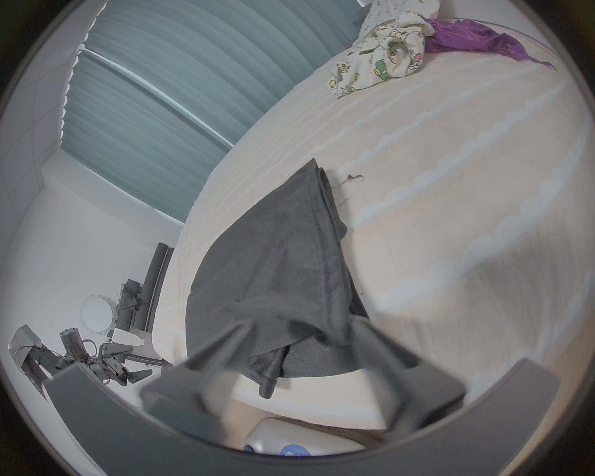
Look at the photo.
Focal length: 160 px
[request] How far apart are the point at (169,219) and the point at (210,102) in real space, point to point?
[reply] 177.1 cm
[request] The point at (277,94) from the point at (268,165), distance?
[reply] 133.1 cm
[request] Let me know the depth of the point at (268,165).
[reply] 35.8 cm
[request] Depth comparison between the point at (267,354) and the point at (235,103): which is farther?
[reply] the point at (235,103)
